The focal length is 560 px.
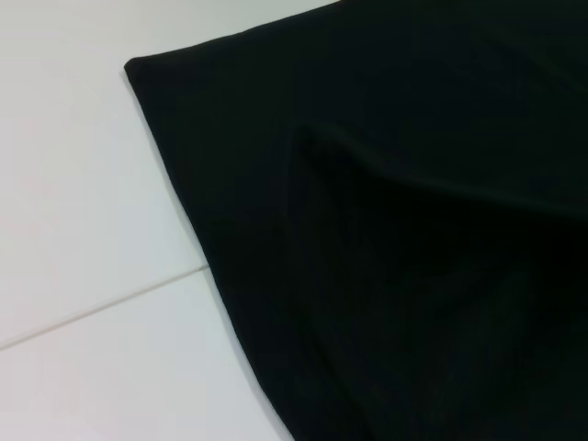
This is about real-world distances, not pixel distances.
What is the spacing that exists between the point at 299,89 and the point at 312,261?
158 millimetres

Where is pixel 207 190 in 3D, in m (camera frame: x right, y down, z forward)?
(-0.049, -0.020, 0.341)

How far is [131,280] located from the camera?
11.92 inches

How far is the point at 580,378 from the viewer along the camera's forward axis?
0.236m

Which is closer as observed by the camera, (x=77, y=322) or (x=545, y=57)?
(x=77, y=322)

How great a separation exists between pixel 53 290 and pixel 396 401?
0.188 metres

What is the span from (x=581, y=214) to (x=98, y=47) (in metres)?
0.399

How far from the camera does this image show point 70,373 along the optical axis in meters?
0.268

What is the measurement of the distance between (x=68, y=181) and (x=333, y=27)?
23.7cm

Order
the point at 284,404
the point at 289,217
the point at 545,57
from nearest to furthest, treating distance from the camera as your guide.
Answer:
the point at 284,404 → the point at 289,217 → the point at 545,57

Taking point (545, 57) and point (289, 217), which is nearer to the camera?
point (289, 217)

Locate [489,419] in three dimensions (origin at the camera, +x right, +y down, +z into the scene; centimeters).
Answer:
(8.1, 7.9, 22.7)

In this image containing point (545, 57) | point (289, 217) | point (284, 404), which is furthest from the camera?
point (545, 57)

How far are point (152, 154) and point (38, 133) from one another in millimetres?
95

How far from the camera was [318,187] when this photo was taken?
0.322 meters

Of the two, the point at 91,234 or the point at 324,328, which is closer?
the point at 324,328

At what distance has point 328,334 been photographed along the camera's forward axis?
0.259 m

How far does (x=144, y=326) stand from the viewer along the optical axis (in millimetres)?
282

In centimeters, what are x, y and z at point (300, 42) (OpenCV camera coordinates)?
(1.0, -14.2, 44.0)

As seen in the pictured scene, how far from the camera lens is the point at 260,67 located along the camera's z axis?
1.386ft

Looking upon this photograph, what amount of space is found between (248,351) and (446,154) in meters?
0.173

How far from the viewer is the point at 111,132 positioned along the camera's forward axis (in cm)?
39.8

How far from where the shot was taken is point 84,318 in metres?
0.289
